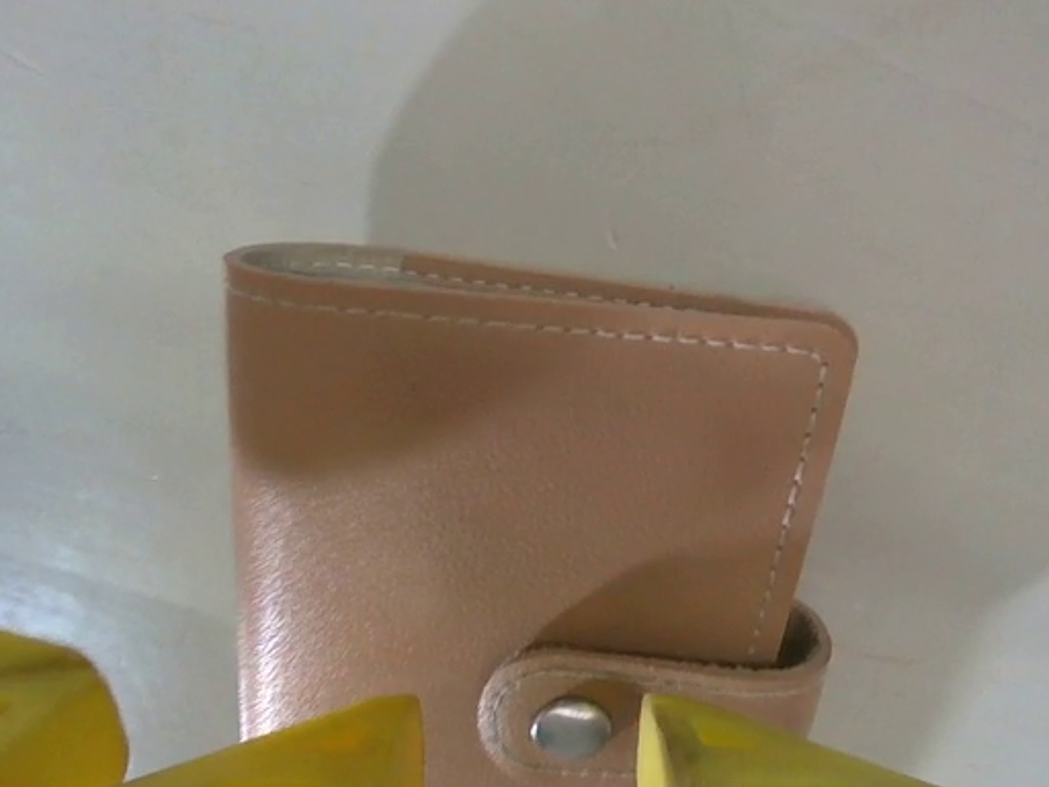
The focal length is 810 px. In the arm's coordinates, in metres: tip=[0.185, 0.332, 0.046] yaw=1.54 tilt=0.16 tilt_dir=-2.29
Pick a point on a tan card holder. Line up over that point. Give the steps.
Tan card holder: at (527, 490)
Where the gripper would land: (538, 703)
Error right in the image ~ -0.002 m
Error up in the image ~ 0.026 m
Image right, in the arm's axes = (cos(yaw), sin(yaw)) = (cos(1.54), sin(1.54)) = (0.031, 1.000)
Image up, in the arm's axes = (-sin(yaw), cos(yaw)) = (-1.000, 0.031)
Move = error right * image right + error up * image up = -0.002 * (0.031, 1.000) + 0.026 * (-1.000, 0.031) = (-0.026, -0.001) m
Target = tip + move = (0.185, 0.332) + (-0.026, -0.001) = (0.159, 0.331) m
Length of the move = sqrt((-0.026)**2 + (-0.001)**2) = 0.026 m
Already lined up (within 0.02 m)? 0.026 >= 0.02, so no
